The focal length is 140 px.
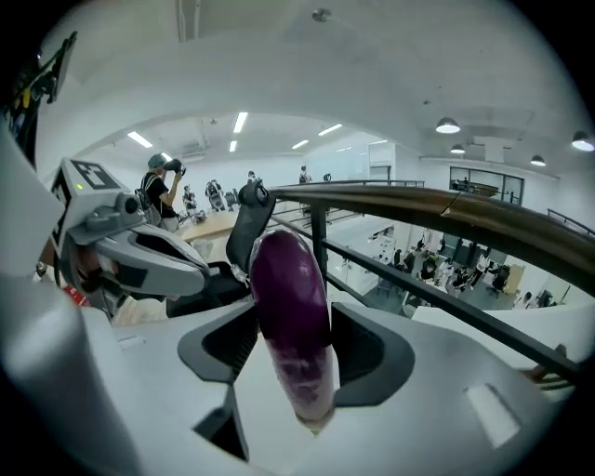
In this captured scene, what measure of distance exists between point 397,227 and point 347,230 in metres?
4.845

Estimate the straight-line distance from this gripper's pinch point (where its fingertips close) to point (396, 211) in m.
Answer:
0.302

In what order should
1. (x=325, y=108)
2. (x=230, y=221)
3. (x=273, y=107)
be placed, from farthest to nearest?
(x=325, y=108) > (x=273, y=107) > (x=230, y=221)

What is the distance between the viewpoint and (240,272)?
878 mm

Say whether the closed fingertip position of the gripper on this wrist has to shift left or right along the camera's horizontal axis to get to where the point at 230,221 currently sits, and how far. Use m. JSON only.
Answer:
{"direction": "left", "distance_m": 0.651}

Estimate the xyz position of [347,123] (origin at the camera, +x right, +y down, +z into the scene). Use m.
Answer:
(0.977, -2.202, 2.220)

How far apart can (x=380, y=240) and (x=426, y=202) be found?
5.042m

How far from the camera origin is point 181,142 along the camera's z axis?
4.105m

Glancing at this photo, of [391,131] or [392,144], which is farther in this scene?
[392,144]

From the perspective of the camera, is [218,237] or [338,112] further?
[338,112]

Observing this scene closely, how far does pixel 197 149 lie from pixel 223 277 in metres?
7.055

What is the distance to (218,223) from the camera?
128.3cm

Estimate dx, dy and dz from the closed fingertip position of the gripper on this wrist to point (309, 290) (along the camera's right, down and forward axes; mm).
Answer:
(15, -17, -17)

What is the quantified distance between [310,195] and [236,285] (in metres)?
0.676

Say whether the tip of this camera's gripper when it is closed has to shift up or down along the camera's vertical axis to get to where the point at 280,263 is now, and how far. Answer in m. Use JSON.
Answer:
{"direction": "up", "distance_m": 0.036}

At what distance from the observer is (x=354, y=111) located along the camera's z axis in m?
2.125

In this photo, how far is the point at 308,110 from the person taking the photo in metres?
1.792

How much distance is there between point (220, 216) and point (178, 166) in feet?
2.475

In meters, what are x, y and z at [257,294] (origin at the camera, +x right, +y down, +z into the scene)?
(-0.029, 0.042, 0.094)

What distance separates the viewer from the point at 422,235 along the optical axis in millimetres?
5717

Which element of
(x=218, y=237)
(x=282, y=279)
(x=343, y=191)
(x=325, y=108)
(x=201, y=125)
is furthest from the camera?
(x=201, y=125)

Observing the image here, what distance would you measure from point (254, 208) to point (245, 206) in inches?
6.58

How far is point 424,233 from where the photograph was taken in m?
5.478

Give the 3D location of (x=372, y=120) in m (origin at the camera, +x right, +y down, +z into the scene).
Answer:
(1.675, -2.578, 2.381)

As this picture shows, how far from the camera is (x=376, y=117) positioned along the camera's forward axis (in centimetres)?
237.5

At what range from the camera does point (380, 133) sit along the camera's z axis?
8.638 ft

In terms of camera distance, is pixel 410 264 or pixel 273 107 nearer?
pixel 273 107
